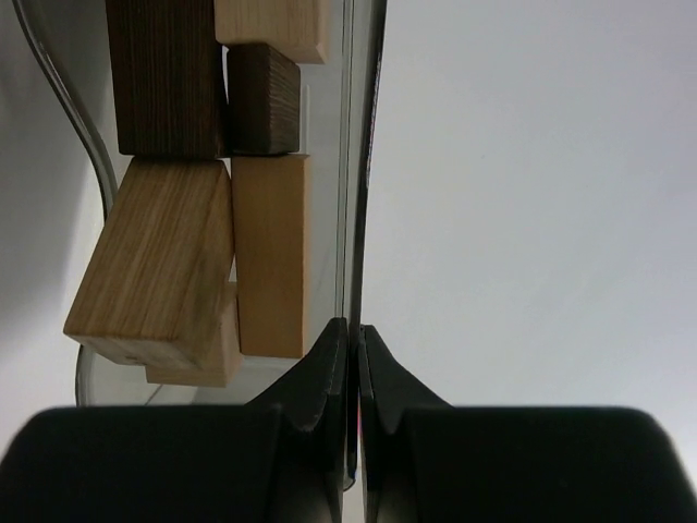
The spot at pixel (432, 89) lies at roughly 57.6 cm from the camera.
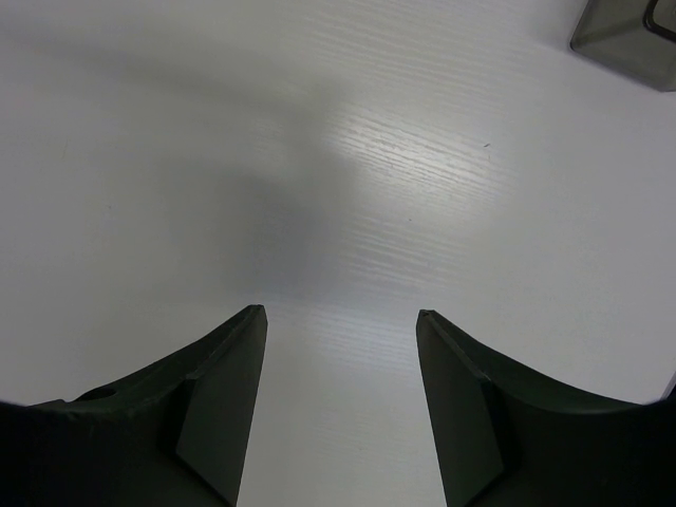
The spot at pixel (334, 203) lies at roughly 25.5 cm from the camera.
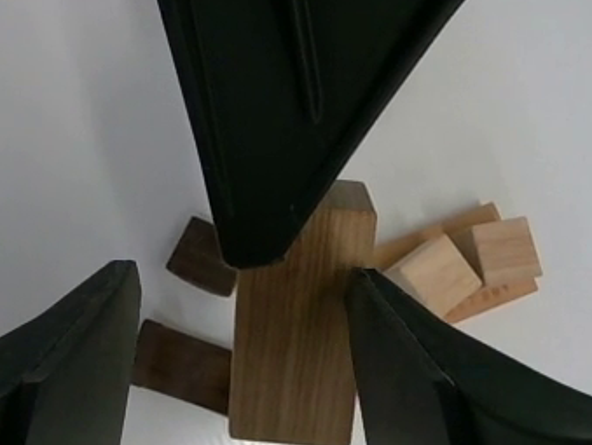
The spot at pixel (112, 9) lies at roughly 36.6 cm from the camera.
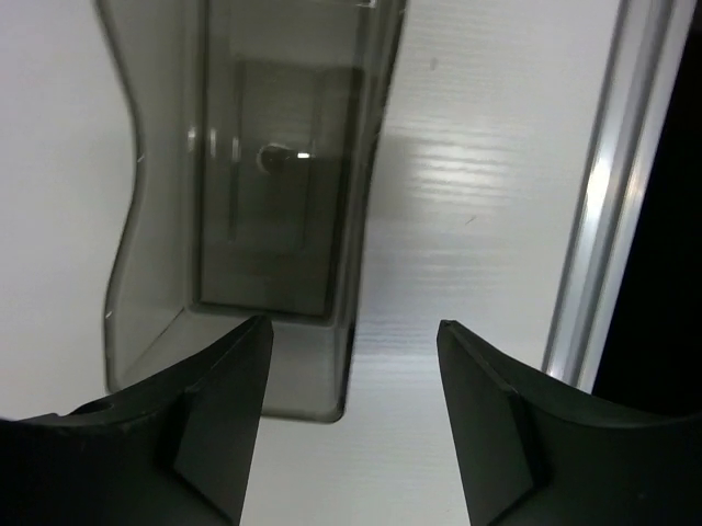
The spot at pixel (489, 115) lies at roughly 18.0 cm from the camera.
